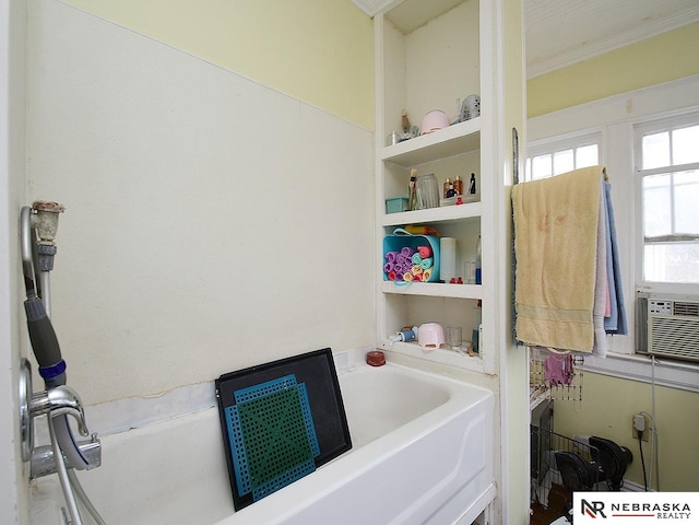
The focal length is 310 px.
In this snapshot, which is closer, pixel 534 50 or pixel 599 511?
pixel 599 511

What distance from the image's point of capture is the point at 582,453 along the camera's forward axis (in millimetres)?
1824

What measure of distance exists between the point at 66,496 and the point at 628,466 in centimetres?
271

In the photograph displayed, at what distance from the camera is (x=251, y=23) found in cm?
117

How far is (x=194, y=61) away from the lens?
1.03 m

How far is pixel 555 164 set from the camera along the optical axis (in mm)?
2320

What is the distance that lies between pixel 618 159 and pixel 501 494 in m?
2.09

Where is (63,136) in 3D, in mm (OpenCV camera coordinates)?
(-757, -334, 816)

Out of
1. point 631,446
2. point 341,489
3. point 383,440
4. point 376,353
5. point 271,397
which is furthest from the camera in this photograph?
point 631,446

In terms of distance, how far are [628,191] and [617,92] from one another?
64 centimetres

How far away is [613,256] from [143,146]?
5.21 ft

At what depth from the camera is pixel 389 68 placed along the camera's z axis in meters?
1.66

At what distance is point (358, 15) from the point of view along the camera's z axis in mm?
1575

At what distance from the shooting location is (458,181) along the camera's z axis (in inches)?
55.1

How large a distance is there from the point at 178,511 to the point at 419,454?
29.2 inches

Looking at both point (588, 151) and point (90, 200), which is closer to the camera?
point (90, 200)

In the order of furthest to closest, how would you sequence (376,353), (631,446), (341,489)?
(631,446) > (376,353) > (341,489)

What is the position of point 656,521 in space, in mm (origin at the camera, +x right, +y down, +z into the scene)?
(1187, 997, 1188)

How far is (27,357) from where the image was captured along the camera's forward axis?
0.68 m

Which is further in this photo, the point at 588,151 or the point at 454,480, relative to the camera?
the point at 588,151

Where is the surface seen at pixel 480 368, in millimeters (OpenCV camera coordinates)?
(523, 422, 1234)

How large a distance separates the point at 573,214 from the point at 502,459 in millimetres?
950

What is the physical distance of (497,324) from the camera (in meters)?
1.20
